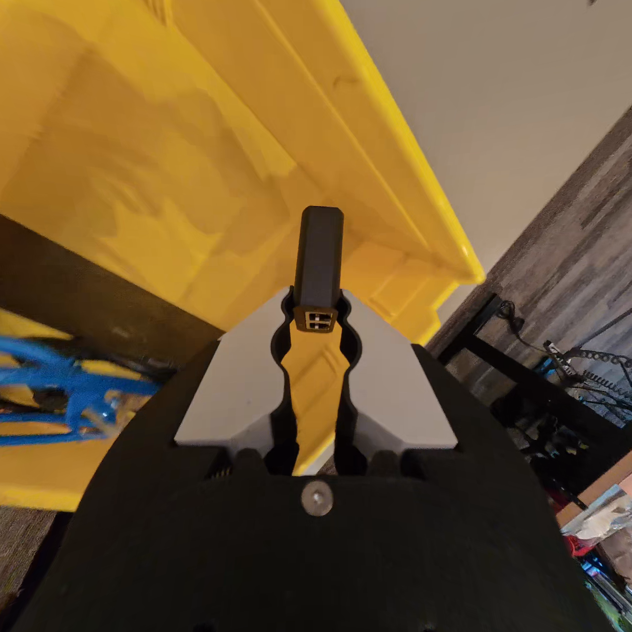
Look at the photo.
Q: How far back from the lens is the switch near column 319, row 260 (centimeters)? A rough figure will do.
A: 12 centimeters
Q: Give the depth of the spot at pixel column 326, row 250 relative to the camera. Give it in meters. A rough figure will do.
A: 0.12 meters
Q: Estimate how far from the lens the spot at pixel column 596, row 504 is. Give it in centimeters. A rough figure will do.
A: 90 centimeters
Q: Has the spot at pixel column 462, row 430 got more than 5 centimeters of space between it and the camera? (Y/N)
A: Y
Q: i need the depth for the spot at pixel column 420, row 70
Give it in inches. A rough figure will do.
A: 7 inches
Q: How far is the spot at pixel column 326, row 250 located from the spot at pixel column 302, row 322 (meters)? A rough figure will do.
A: 0.04 meters
